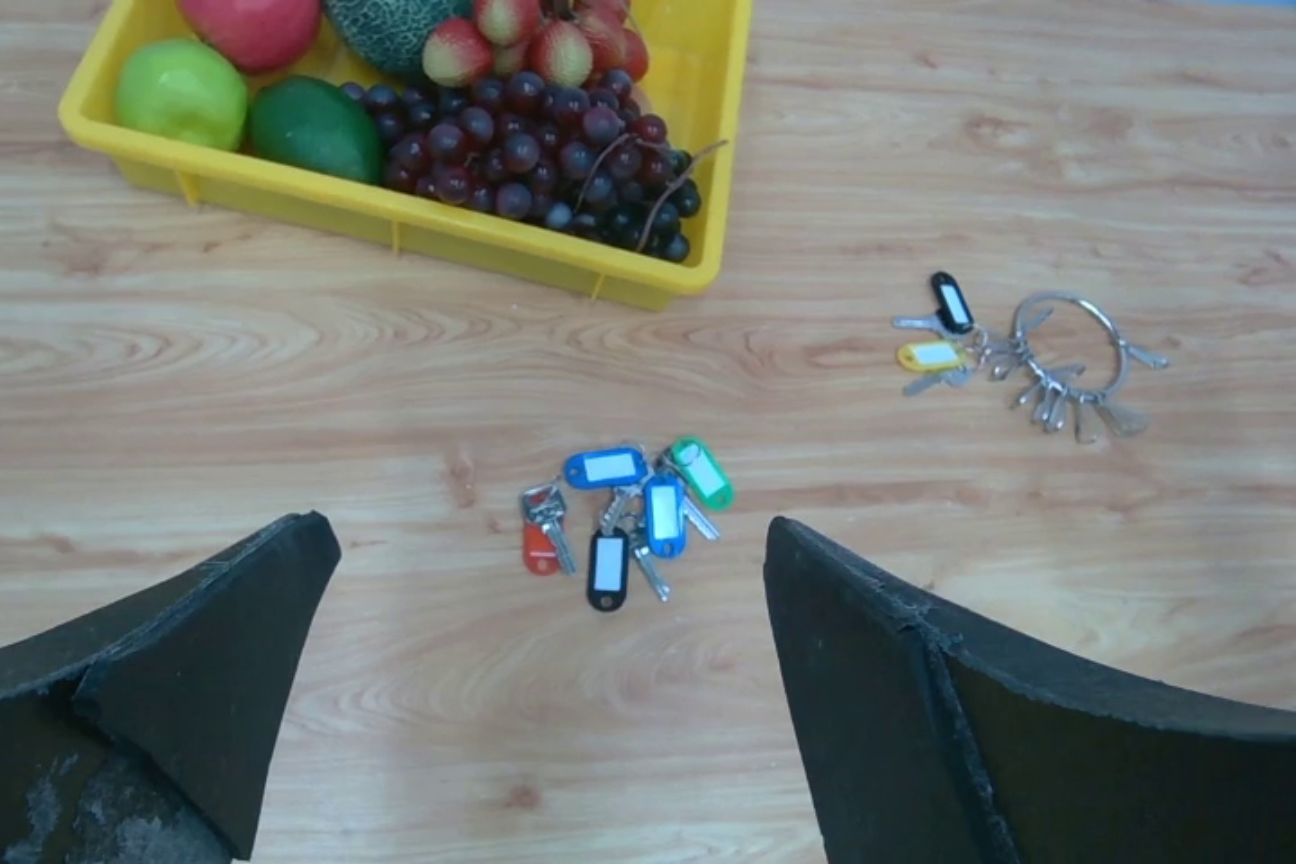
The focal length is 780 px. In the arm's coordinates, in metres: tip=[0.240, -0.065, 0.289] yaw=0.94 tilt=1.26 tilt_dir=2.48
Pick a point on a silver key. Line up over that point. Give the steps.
Silver key: at (540, 499)
Where the gripper would land: (475, 659)
Offset right in the picture ≈ 0.033 m
Offset up in the picture ≈ 0.089 m
Picture right, in the arm's axes = (cos(yaw), sin(yaw)) = (cos(0.94), sin(0.94)) = (0.590, 0.808)
Picture up, in the arm's axes = (-sin(yaw), cos(yaw)) = (-0.808, 0.590)
Move = offset right × picture right + offset up × picture up = 0.033 × (0.590, 0.808) + 0.089 × (-0.808, 0.590) = (-0.052, 0.079) m
New position = tip + move = (0.240, -0.065) + (-0.052, 0.079) = (0.188, 0.014) m
Distance to move = √((-0.052)² + 0.079²) = 0.095 m
Lined up before moving (within 0.02 m)? 0.095 ≥ 0.02, so no
